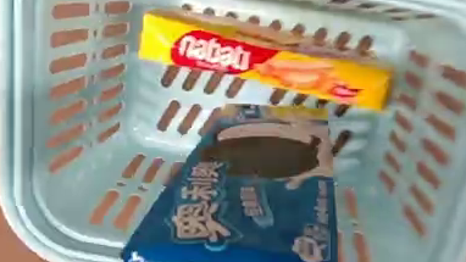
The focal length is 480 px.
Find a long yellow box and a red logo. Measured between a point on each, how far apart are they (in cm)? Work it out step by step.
Long yellow box: at (282, 60), depth ≈ 36.2 cm
Red logo: at (201, 49), depth ≈ 36.4 cm
Difference in the image plane ≈ 6.2 cm
Depth difference = 36.4 - 36.2 = 0.2 cm
Total distance = √(difference in the image plane² + depth difference²) = √(6.2² + 0.2²) = 6.2 cm
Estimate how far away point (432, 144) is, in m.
0.36
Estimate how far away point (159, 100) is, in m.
0.48
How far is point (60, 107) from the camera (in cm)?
35.0
